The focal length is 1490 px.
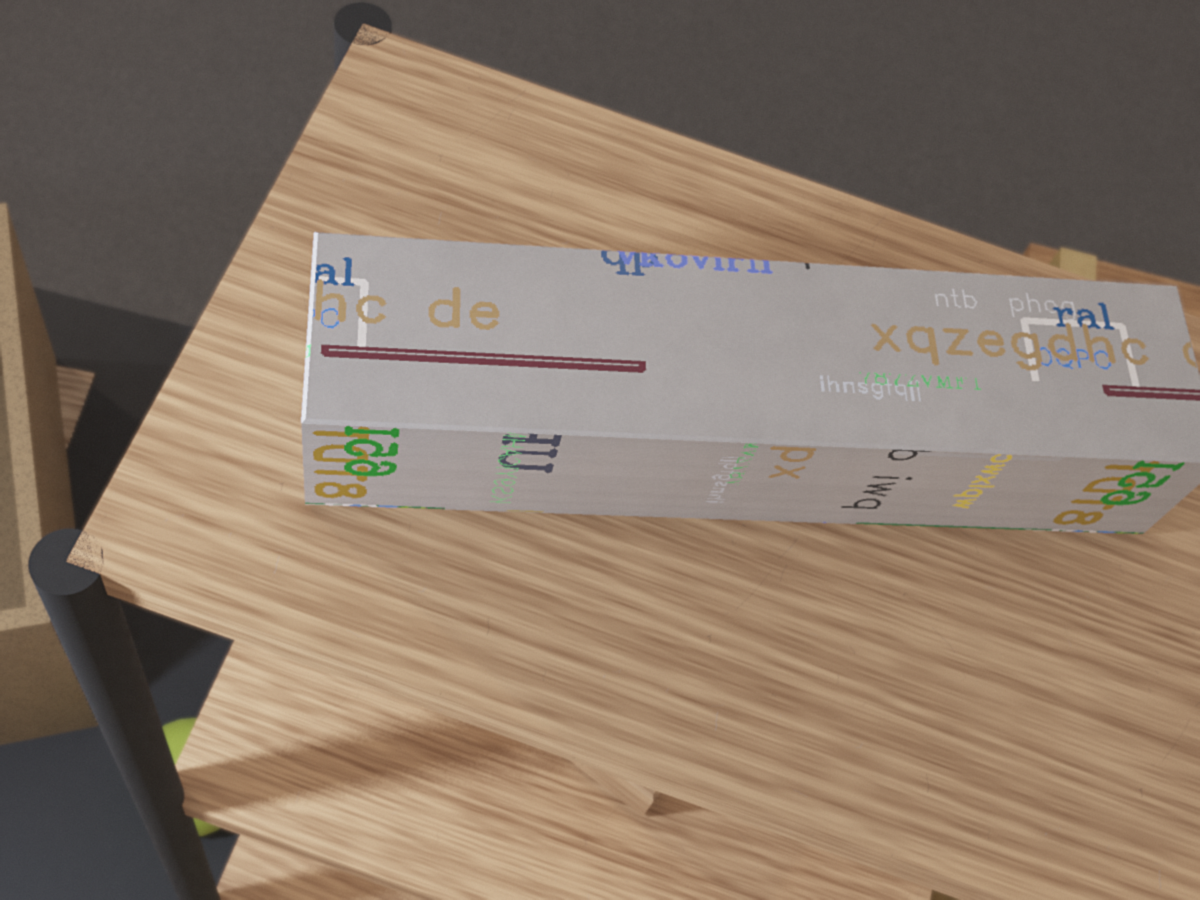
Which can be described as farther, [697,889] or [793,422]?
[697,889]

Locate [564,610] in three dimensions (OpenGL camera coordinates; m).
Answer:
(-0.008, -0.036, -0.333)

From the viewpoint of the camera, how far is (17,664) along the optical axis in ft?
2.559

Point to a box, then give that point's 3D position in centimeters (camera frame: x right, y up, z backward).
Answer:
(741, 389), at (3.0, 1.3, -32.1)

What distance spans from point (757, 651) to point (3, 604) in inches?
27.77

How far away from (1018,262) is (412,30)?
1.965m

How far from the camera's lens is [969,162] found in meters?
2.284

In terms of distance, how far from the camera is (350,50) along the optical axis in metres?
0.399

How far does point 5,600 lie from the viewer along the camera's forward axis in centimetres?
91.6

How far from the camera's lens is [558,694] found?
1.063 feet

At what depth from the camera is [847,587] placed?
1.138ft

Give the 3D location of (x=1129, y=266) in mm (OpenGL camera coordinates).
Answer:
(792, 274, -2236)

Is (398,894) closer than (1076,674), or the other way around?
(1076,674)

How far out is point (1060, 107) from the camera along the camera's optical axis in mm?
2368

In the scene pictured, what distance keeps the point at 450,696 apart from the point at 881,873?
0.251 m

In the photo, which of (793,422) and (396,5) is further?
(396,5)

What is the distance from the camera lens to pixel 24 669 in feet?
2.586

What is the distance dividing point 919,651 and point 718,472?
0.211ft
